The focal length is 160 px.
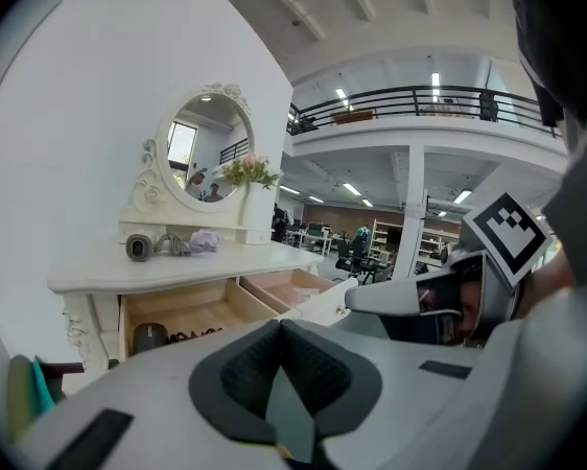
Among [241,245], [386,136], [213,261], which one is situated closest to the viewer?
[213,261]

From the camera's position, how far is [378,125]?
209.7cm

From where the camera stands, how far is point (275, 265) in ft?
1.75

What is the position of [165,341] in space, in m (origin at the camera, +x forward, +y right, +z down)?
(0.189, -0.217, 0.184)

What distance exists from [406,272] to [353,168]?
2866mm

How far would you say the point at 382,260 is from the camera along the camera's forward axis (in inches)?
127.15

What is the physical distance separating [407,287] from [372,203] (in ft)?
19.39

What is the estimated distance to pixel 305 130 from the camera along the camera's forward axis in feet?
11.16

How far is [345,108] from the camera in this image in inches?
112.88

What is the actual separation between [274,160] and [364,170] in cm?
353.4

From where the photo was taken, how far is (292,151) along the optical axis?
3.27 meters

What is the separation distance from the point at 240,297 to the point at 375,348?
16.55 inches

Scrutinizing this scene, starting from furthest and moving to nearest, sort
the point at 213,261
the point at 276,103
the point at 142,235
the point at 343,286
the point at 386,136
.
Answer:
the point at 386,136 > the point at 276,103 > the point at 343,286 > the point at 213,261 > the point at 142,235

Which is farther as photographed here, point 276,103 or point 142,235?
point 276,103

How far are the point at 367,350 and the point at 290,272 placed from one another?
0.67 metres

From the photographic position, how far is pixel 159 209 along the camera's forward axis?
0.51 metres

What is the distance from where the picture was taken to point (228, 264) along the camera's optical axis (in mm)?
433

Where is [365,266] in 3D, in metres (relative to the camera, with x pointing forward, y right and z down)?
(3.097, 1.485, 0.653)

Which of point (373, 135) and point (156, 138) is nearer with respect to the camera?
point (156, 138)

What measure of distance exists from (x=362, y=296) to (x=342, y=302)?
15.55 inches

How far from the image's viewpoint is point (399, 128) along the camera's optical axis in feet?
6.36

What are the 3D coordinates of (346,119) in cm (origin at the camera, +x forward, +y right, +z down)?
(277.0, 111.6, -237.2)

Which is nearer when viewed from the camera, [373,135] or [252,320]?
[252,320]
